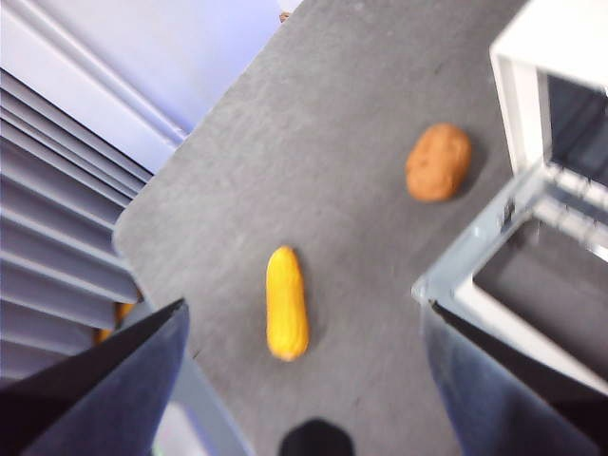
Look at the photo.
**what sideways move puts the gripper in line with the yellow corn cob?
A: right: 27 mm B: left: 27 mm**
B: left: 27 mm

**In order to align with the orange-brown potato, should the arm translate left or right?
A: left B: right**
B: right

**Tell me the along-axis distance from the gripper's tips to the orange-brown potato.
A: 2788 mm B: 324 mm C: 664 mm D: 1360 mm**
B: 324 mm

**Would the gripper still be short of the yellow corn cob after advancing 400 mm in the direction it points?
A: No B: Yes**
A: No

